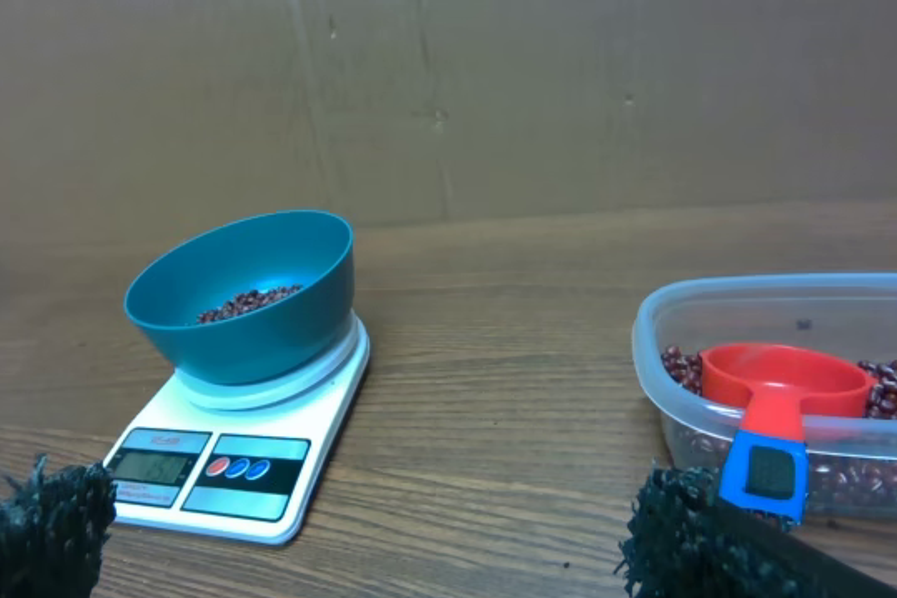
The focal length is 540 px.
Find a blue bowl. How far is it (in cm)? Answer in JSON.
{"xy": [285, 249], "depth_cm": 46.4}
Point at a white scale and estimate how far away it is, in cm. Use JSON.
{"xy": [222, 450], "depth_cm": 34.6}
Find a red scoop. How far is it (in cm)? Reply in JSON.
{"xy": [832, 382], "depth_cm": 25.2}
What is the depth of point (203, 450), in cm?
35.0
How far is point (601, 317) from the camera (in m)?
0.422
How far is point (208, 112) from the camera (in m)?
0.657
